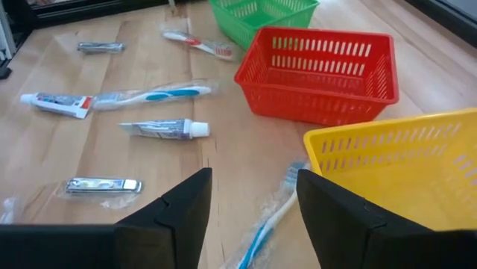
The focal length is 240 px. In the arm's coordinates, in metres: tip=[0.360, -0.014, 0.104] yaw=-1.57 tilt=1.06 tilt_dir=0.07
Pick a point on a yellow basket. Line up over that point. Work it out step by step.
Yellow basket: at (401, 161)
Going straight down, the gripper lands at: (267, 249)
Offset right in the image ≈ 0.131 m
Offset up in the image ≈ 0.071 m
Image right, in the arm's axes = (cos(yaw), sin(yaw)) = (cos(-1.57), sin(-1.57)) = (0.001, -1.000)
Image up, in the arm's axes = (-sin(yaw), cos(yaw)) = (1.000, 0.001)
Move = offset right × image right + offset up × image up = 0.131 × (0.001, -1.000) + 0.071 × (1.000, 0.001) = (0.071, -0.131) m
New position = tip + move = (0.360, -0.014) + (0.071, -0.131) = (0.431, -0.145) m
Length of the move = √(0.071² + (-0.131)²) = 0.149 m
Lined up before the move (within 0.02 m)? 0.149 ≥ 0.02, so no
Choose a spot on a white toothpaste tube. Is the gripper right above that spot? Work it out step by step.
White toothpaste tube: at (182, 129)
Going straight down, the gripper lands at: (267, 249)
Offset right in the image ≈ -0.082 m
Offset up in the image ≈ 0.120 m
Image right, in the arm's axes = (cos(yaw), sin(yaw)) = (cos(-1.57), sin(-1.57)) = (0.001, -1.000)
Image up, in the arm's axes = (-sin(yaw), cos(yaw)) = (1.000, 0.001)
Move = offset right × image right + offset up × image up = -0.082 × (0.001, -1.000) + 0.120 × (1.000, 0.001) = (0.120, 0.082) m
New position = tip + move = (0.360, -0.014) + (0.120, 0.082) = (0.480, 0.068) m
Length of the move = √(0.120² + 0.082²) = 0.145 m
Lined up (within 0.02 m)? 0.145 ≥ 0.02, so no
